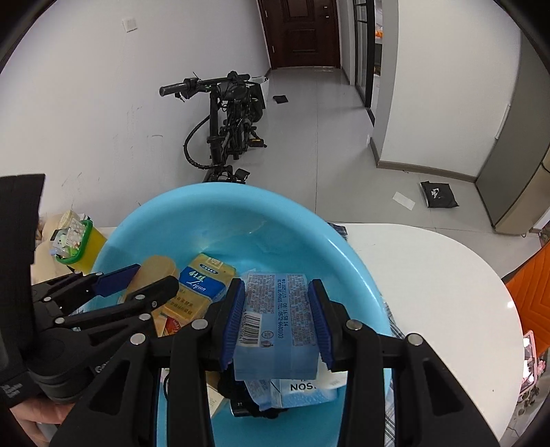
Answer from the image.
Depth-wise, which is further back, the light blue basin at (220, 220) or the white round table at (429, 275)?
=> The white round table.
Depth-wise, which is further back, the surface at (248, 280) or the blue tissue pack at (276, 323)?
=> The surface at (248, 280).
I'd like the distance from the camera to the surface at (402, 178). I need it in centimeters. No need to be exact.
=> 127 centimeters.
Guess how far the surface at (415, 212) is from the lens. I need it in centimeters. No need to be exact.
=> 112 centimeters.
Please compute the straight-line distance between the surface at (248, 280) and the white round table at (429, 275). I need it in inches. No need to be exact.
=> 12 inches.
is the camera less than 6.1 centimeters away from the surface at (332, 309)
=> No.
